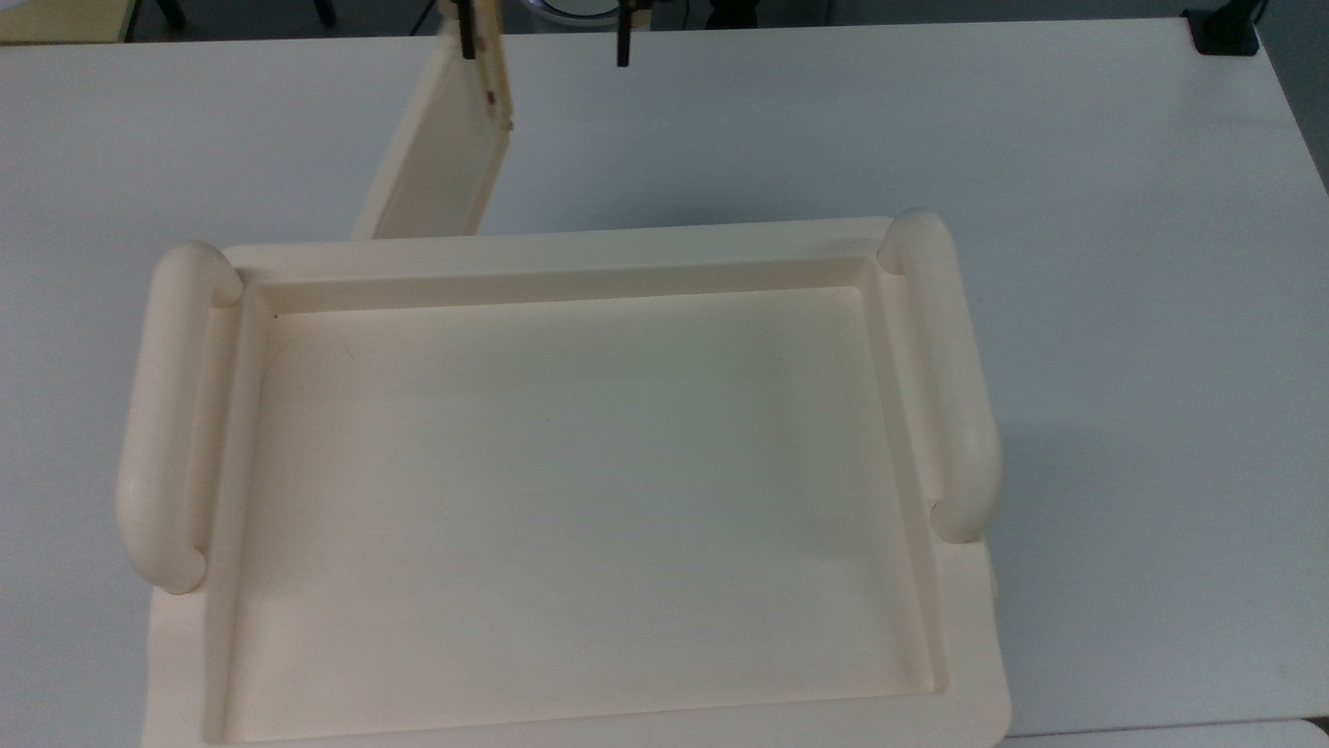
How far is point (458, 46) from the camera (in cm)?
55.9
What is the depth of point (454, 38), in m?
0.555
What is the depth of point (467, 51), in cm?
55.8
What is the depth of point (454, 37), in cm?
55.5
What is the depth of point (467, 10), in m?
0.540
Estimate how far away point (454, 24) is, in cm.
54.8
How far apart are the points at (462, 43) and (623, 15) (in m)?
0.098
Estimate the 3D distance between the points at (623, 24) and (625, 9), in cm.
1.0
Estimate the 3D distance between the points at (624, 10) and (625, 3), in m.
0.008
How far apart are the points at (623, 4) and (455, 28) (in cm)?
10.2
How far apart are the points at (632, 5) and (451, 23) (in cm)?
10.9
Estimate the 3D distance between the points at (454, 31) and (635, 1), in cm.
11.1
